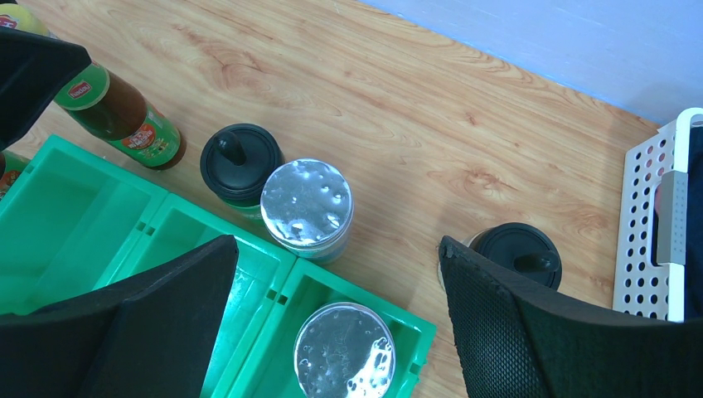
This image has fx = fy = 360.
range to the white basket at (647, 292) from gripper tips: 0.31 meters
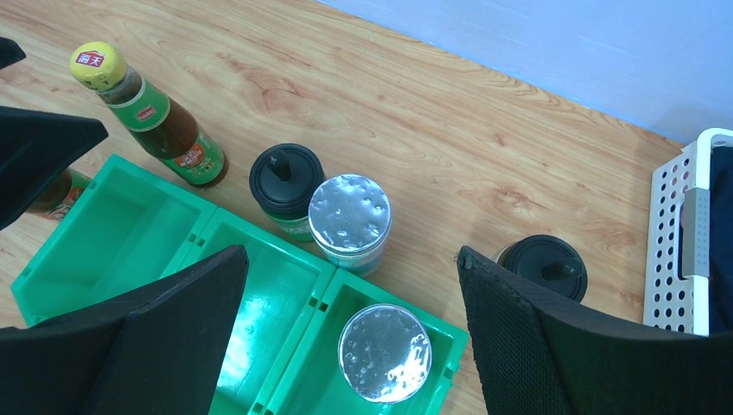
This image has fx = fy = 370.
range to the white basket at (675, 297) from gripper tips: 0.34 meters
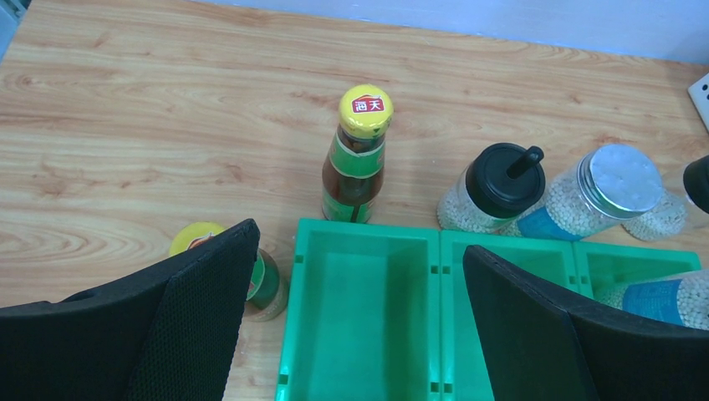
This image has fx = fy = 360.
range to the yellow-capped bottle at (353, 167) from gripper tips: 0.11 meters
